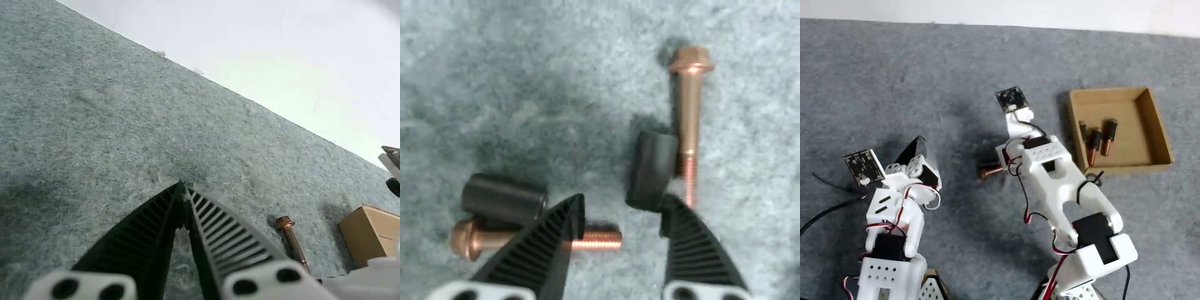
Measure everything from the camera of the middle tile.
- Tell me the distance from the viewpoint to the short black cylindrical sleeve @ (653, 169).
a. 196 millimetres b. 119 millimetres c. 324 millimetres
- b. 119 millimetres
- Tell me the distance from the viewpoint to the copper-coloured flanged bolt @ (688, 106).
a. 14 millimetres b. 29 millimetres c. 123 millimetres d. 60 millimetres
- c. 123 millimetres
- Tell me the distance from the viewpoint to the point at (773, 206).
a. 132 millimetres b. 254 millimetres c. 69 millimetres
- a. 132 millimetres
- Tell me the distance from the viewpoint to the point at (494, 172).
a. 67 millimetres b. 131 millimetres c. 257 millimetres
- b. 131 millimetres
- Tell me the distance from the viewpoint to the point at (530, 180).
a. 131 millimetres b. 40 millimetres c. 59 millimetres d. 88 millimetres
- a. 131 millimetres
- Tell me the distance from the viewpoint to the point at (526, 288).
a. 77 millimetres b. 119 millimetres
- a. 77 millimetres
